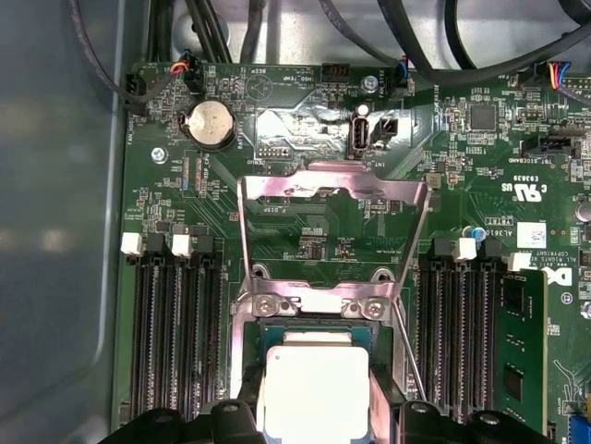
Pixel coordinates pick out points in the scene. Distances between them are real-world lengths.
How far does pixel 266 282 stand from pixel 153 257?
48mm

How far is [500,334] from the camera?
6.02 inches

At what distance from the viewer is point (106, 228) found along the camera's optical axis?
0.514 ft

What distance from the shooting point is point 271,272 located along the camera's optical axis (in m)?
0.163

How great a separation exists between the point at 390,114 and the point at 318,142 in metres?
0.035

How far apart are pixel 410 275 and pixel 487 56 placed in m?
0.115

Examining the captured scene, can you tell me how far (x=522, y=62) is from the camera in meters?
0.156

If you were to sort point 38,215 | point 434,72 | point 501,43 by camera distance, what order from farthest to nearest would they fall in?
point 501,43 → point 434,72 → point 38,215

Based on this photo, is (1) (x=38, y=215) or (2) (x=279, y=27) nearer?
(1) (x=38, y=215)

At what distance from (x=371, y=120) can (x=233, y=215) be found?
0.076 meters

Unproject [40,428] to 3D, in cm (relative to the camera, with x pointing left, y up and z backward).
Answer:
(8.5, -6.7, -12.1)

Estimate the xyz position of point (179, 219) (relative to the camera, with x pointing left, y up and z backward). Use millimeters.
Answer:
(52, 3, -164)

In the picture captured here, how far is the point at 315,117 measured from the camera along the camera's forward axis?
0.166 meters

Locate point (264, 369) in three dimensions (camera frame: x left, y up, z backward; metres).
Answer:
(0.012, -0.060, -0.153)

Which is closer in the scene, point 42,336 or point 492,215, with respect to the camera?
point 42,336

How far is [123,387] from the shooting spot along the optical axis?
15.9cm

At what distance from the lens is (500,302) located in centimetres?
15.3

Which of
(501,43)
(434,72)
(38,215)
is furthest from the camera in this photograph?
(501,43)

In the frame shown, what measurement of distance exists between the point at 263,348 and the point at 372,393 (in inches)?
1.87

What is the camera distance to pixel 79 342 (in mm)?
140

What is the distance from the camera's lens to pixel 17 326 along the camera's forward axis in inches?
4.26

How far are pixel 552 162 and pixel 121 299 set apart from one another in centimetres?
20.2
